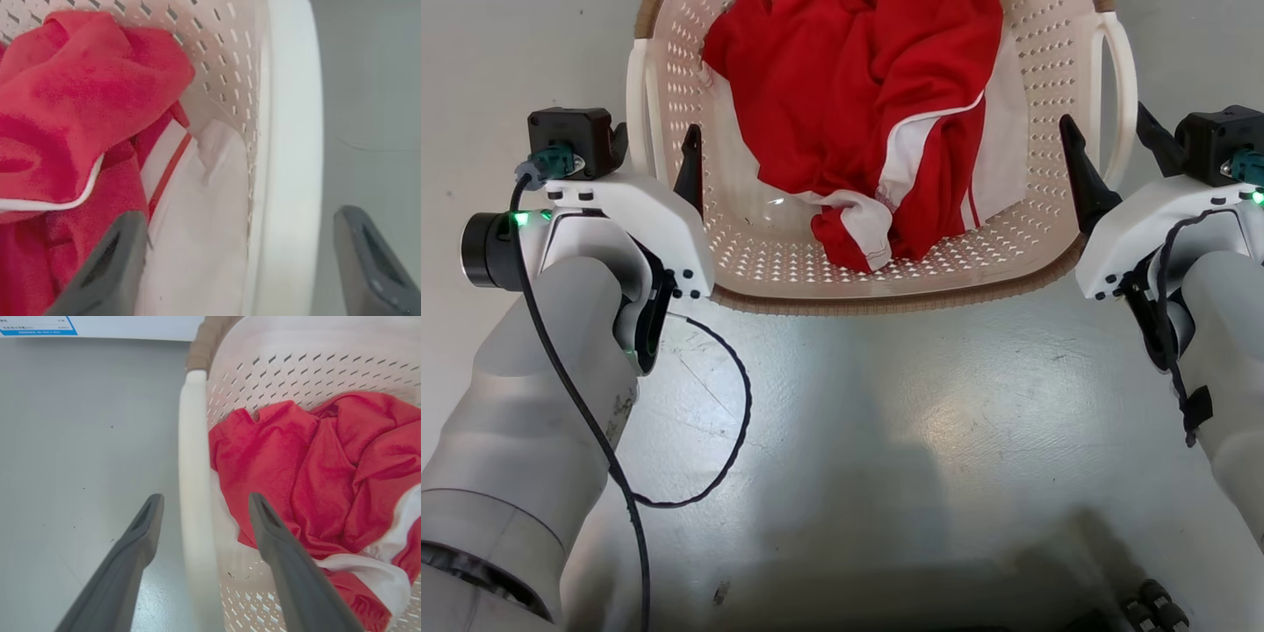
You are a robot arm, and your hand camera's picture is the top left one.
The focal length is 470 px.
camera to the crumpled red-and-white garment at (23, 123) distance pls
15.7 cm

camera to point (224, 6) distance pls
14.5 cm

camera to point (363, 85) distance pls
22.7 cm

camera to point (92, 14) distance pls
17.6 cm

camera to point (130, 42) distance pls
17.6 cm

